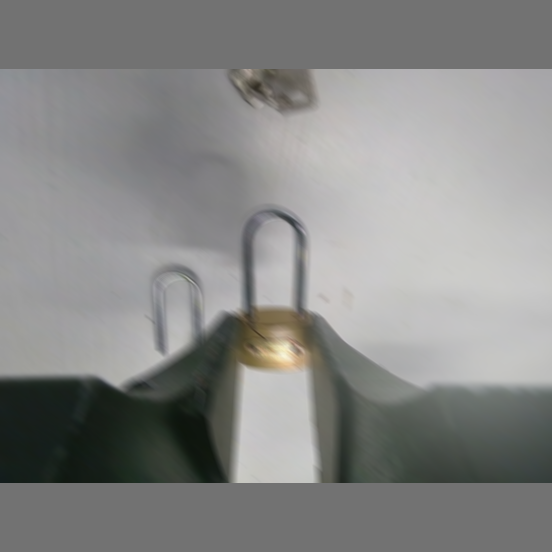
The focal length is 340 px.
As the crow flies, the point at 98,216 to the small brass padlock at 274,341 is 9.9 centimeters.
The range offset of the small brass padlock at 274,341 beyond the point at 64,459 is 10.9 centimeters.
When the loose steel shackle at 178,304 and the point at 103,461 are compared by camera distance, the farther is the loose steel shackle at 178,304.
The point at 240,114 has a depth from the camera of 14.7 centimeters.
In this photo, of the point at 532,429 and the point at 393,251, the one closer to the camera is the point at 532,429.
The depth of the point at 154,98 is 13.7 centimeters.
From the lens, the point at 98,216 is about 15.6 centimeters away.
